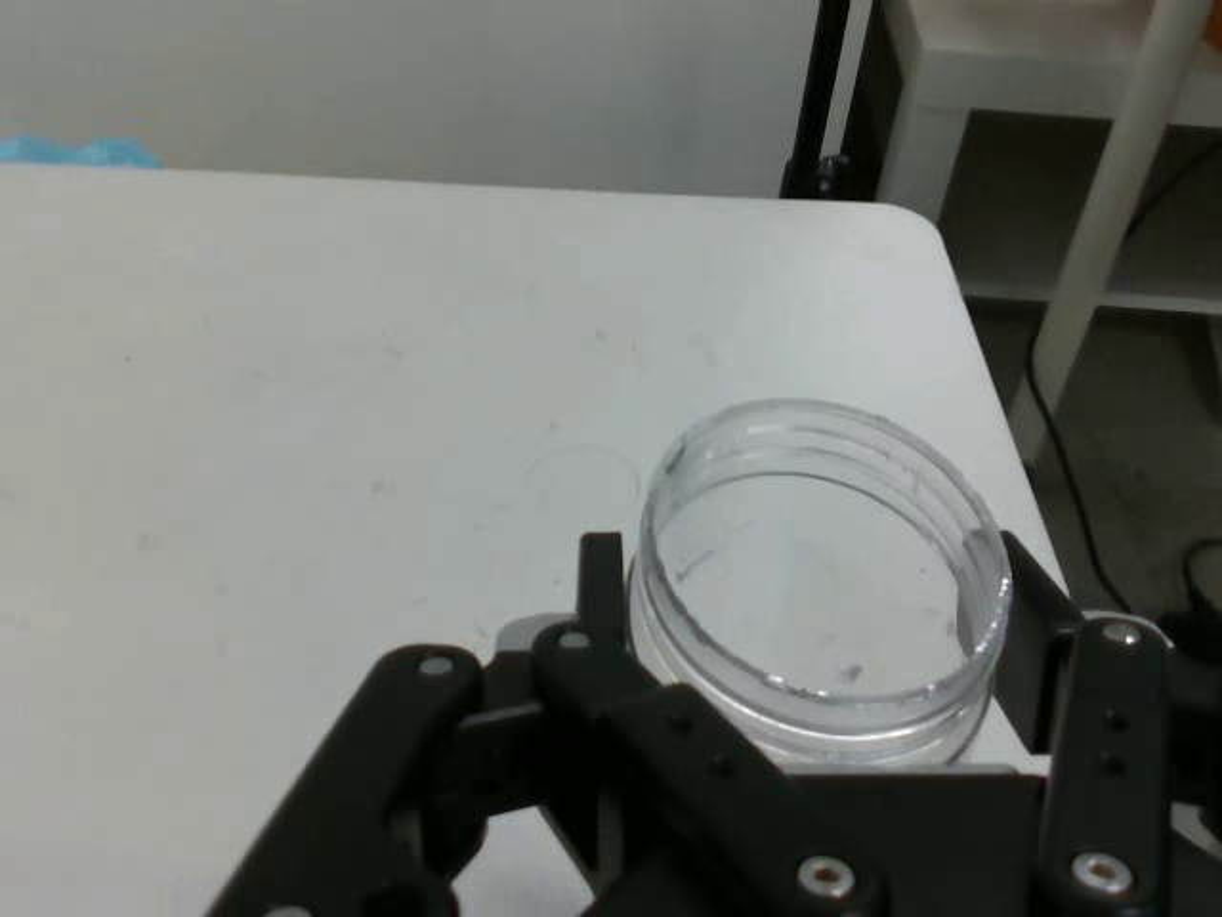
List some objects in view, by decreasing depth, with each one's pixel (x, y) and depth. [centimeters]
1. white shelf: [1020, 186], 125.7 cm
2. black metal pole: [806, 174], 76.6 cm
3. blue plastic bag: [104, 151], 73.5 cm

